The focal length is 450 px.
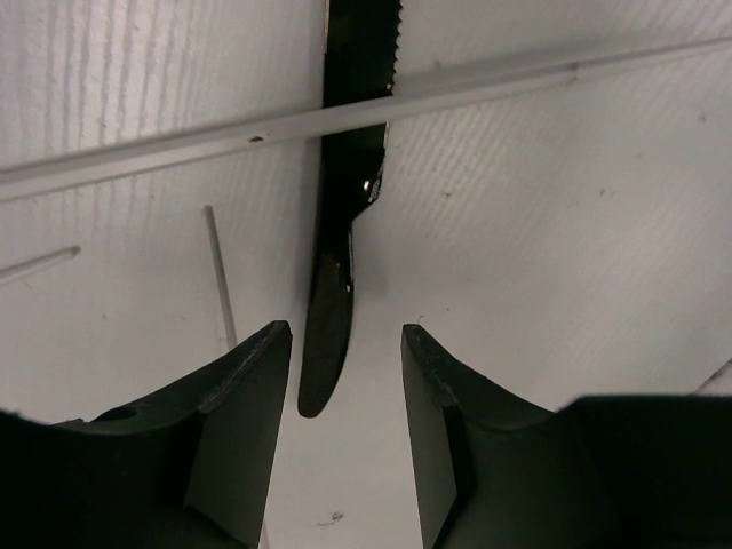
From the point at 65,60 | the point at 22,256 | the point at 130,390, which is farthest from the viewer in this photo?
the point at 130,390

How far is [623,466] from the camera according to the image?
32 mm

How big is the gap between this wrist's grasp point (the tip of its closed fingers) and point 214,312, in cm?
4.9

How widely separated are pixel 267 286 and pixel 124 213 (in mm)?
50

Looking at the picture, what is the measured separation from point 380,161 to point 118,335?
0.11 m

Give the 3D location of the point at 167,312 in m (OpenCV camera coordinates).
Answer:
(-0.069, 0.011, 0.158)

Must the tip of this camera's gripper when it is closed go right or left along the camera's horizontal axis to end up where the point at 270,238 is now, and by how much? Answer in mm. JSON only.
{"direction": "left", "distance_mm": 24}

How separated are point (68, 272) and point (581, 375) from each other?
0.21 m

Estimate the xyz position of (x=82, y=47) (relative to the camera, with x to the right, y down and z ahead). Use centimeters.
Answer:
(-6.9, -5.8, 11.0)

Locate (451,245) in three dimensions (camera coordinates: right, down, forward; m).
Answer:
(0.031, -0.013, 0.155)

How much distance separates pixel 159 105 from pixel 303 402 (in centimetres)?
12.2

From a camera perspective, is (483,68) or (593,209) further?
(593,209)

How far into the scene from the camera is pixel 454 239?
154 mm

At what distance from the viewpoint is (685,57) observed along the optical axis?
5.04 inches

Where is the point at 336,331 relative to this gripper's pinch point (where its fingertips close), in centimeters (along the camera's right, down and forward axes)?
(-0.4, 0.1, 1.6)

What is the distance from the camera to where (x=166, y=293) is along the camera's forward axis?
153mm

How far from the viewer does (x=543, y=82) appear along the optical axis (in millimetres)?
128

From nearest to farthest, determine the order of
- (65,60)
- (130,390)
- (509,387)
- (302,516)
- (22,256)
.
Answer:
1. (65,60)
2. (22,256)
3. (130,390)
4. (509,387)
5. (302,516)

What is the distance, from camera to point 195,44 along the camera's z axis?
11.2 centimetres

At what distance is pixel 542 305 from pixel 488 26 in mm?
104

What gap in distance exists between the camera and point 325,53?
0.12 m

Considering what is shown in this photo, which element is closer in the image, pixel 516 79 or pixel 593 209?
pixel 516 79

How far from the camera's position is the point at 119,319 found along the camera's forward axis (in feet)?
0.52

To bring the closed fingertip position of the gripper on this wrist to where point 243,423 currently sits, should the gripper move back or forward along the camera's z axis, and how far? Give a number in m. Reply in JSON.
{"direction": "back", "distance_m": 0.055}

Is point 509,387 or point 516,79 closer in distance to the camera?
point 516,79

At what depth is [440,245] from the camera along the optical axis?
155mm
